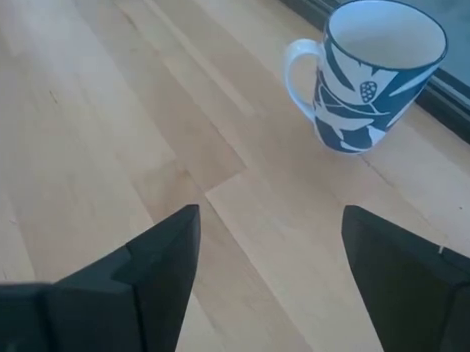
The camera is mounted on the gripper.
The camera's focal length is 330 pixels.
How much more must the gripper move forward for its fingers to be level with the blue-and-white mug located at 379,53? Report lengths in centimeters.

About 19.9 centimeters, forward only.

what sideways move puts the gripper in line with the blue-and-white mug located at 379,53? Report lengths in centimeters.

Roughly 10.7 centimeters to the right.

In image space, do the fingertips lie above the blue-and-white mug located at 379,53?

No.

